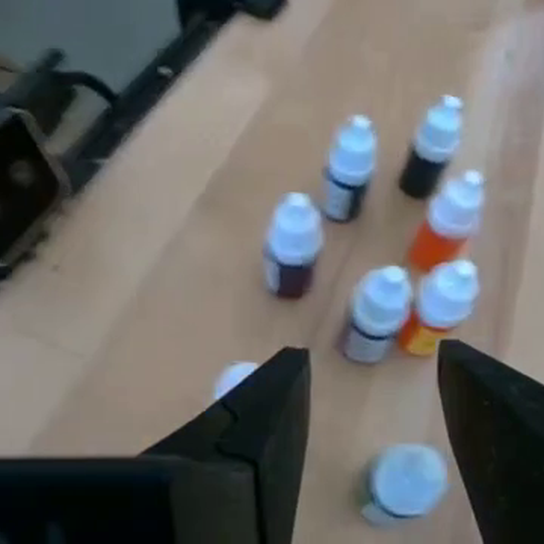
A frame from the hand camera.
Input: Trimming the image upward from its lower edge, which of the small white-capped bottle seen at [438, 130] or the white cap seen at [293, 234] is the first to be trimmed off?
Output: the white cap
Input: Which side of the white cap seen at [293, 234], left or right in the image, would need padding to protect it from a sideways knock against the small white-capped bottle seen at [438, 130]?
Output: right
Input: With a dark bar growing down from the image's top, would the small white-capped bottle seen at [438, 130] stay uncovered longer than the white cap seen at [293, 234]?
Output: no
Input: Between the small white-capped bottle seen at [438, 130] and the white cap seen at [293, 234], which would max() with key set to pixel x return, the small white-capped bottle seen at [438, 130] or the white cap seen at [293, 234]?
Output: the small white-capped bottle
